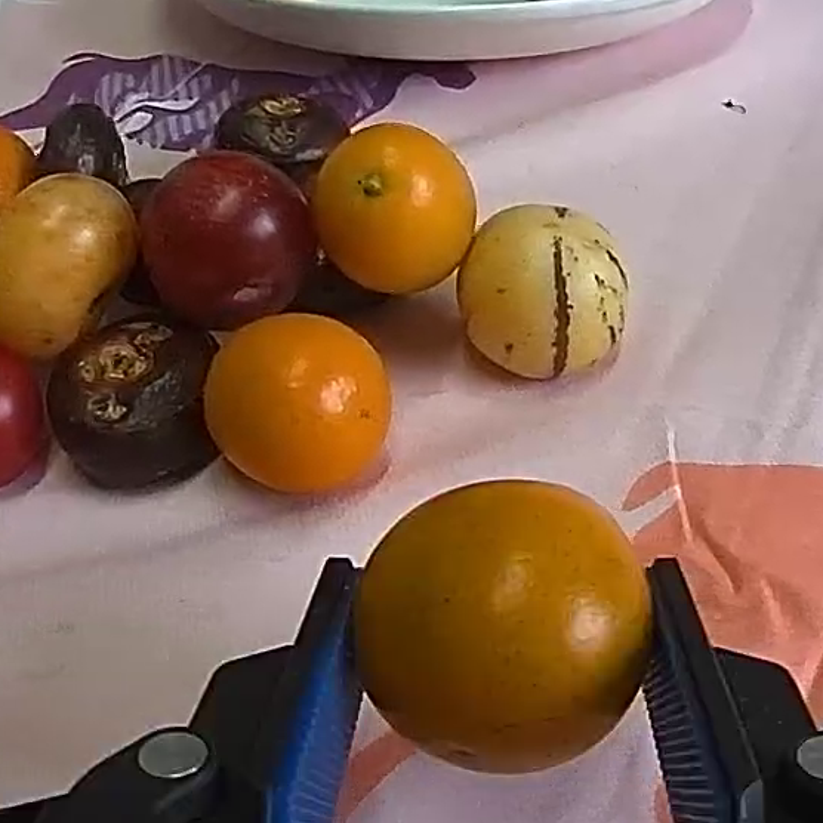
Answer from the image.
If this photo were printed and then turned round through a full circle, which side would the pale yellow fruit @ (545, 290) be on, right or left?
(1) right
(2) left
1

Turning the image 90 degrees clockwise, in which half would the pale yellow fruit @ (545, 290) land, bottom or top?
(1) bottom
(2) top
1

